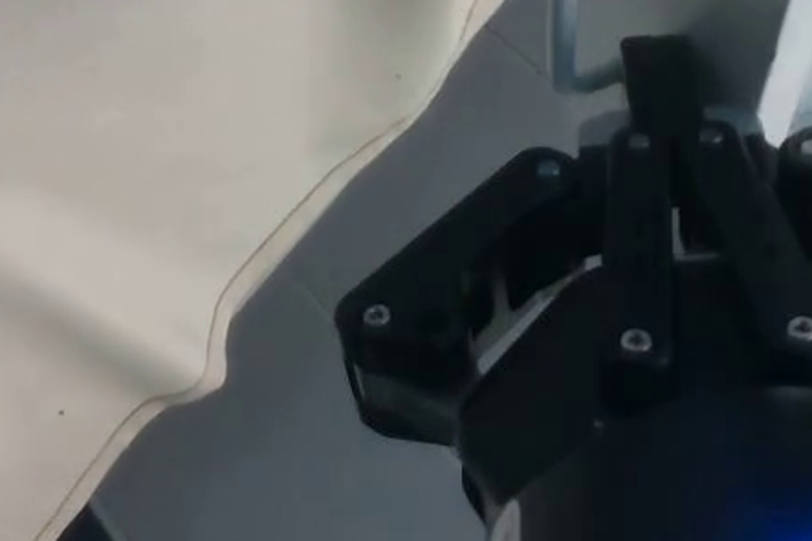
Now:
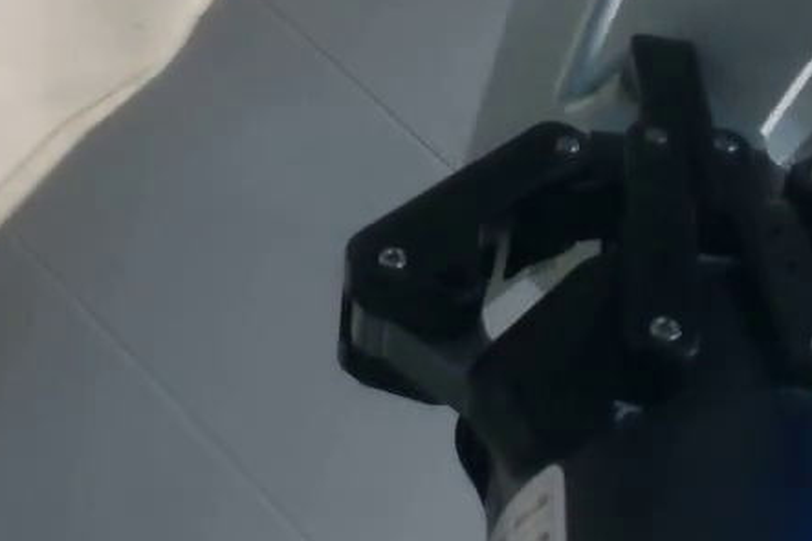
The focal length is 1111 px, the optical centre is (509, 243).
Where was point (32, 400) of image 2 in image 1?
[314, 429]
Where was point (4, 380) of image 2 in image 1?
[291, 410]
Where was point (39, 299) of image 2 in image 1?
[321, 336]
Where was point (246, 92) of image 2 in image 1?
[506, 140]
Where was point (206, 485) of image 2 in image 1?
[468, 516]
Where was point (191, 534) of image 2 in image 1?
out of view
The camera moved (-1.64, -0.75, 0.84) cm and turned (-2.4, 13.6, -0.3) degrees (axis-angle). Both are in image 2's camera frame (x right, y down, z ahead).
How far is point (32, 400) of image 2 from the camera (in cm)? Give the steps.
Same point in image 1: (314, 429)
Lens distortion: small
With the camera's turn undone = (314, 429) rotated by (2.4, -13.6, 0.3) degrees = (26, 391)
Disparity in y = 391 − 400 = -9 px, too small to triangulate
Depth ≈ 132.5 cm
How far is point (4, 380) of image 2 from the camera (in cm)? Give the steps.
Same point in image 1: (291, 410)
Lens distortion: small
With the camera's turn undone = (291, 410) rotated by (2.4, -13.6, 0.3) degrees = (-1, 372)
Disparity in y = 372 − 380 = -8 px, too small to triangulate
Depth ≈ 133.3 cm
